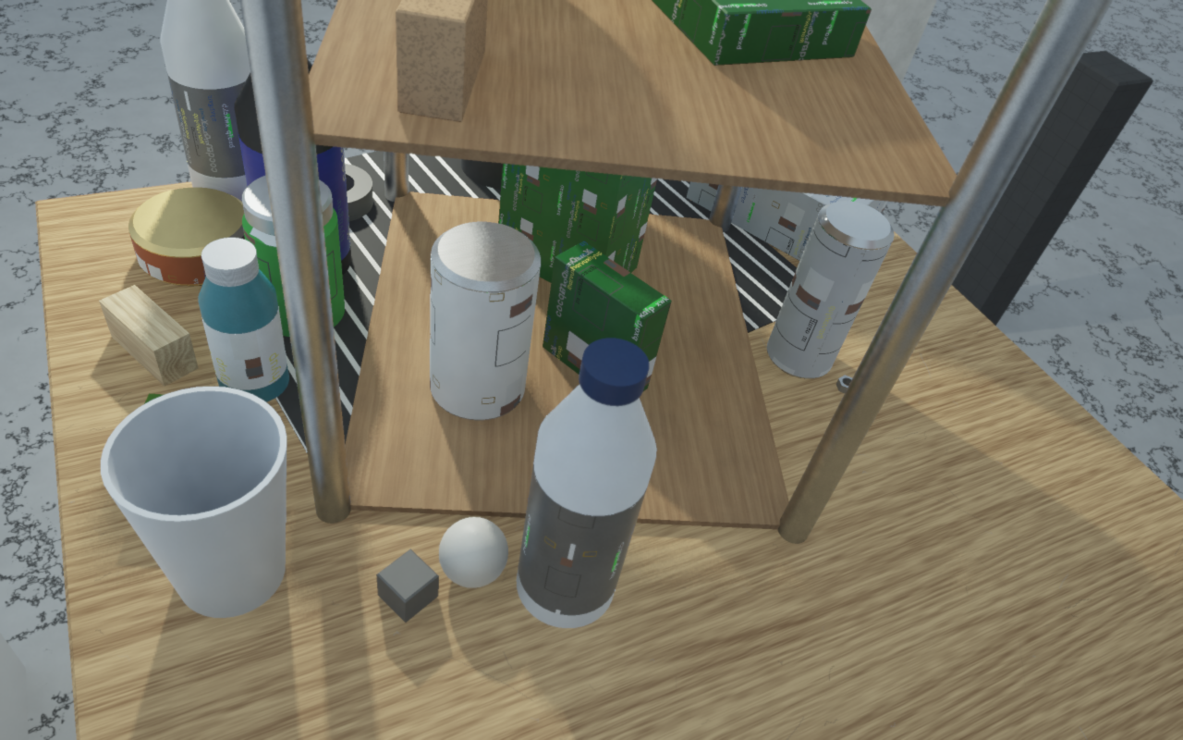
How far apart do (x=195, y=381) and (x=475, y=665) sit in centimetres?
27.8

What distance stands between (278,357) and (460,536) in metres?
0.184

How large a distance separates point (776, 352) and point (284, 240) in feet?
1.326

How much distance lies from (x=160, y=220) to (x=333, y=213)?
153 millimetres

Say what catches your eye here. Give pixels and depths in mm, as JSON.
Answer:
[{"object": "can", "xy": [481, 318], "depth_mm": 512}]

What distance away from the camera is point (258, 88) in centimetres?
32.0

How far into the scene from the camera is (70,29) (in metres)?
2.223

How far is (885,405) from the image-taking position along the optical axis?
65.9 cm

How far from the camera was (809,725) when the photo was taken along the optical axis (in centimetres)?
47.2

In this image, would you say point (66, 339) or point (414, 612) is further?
point (66, 339)

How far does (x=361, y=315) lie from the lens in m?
0.645

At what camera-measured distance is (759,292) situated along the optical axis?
2.402 ft

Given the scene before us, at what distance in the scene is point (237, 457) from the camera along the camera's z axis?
46.5 cm

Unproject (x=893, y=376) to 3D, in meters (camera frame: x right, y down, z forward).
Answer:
(0.156, 0.004, 0.445)

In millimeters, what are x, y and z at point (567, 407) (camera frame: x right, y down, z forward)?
(-11, 17, 400)

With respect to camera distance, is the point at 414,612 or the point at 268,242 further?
the point at 268,242

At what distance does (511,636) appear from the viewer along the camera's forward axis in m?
0.484

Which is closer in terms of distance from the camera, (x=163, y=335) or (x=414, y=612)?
(x=414, y=612)
